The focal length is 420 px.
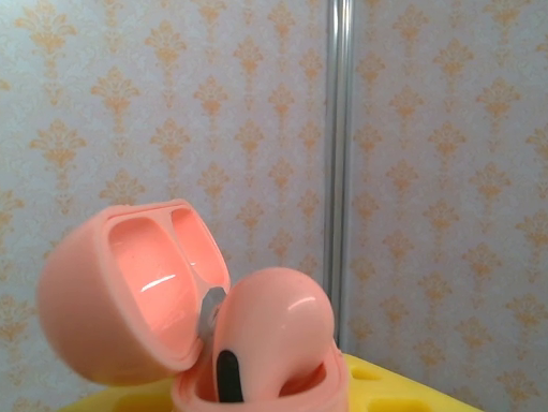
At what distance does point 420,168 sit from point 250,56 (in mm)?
330

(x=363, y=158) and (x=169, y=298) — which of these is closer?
(x=169, y=298)

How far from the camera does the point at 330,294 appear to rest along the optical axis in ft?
2.737

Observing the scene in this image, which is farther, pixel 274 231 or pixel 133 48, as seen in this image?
pixel 274 231

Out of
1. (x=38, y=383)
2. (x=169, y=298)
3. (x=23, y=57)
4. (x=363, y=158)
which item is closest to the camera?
(x=169, y=298)

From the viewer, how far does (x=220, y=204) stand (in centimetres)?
63.8

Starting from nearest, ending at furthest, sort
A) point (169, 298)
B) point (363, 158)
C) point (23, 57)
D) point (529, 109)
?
point (169, 298) → point (23, 57) → point (529, 109) → point (363, 158)

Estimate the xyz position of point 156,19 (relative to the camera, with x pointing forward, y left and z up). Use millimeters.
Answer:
(529, 148, 232)

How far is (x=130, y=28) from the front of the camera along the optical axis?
50.8 cm

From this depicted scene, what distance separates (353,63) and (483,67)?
0.737 feet

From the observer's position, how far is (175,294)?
0.064m

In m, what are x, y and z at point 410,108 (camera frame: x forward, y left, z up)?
(0.703, -0.224, 0.160)

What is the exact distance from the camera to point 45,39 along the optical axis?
17.46 inches

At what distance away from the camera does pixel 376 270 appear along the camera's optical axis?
0.788m

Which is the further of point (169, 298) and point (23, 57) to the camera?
point (23, 57)

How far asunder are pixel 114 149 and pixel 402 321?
22.43 inches

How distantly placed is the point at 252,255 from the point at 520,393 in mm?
464

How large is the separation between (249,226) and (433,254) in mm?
312

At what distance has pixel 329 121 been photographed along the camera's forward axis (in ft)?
2.579

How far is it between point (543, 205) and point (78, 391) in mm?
662

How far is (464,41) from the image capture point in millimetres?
632

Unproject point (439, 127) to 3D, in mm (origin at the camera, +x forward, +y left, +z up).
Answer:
(674, -261, 124)

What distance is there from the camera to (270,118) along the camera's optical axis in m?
0.690
